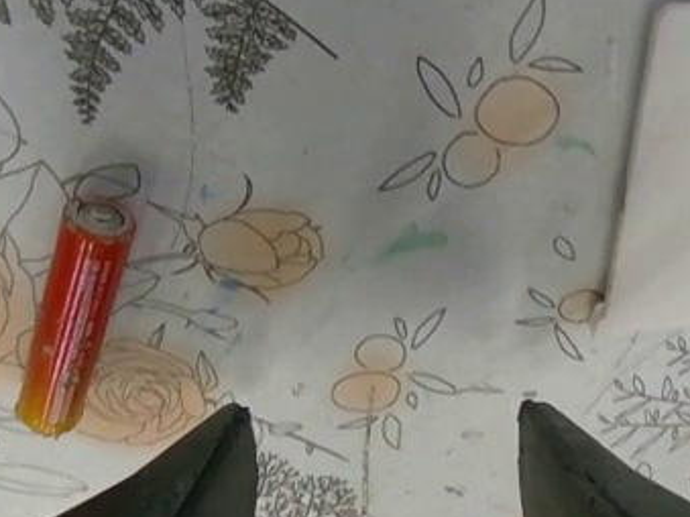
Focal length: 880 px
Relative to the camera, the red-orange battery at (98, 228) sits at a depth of 12.9 cm.
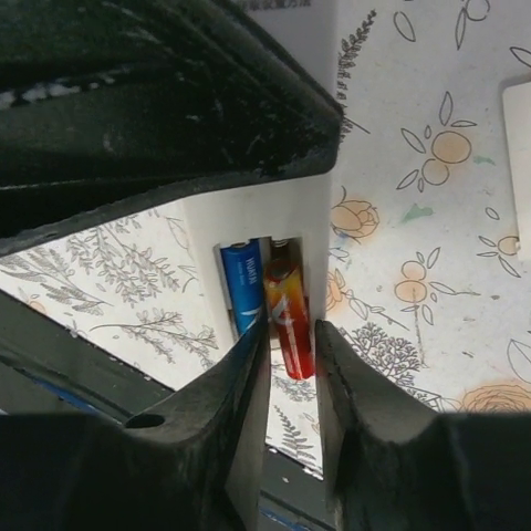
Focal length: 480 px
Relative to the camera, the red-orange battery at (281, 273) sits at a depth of 12.8 cm.
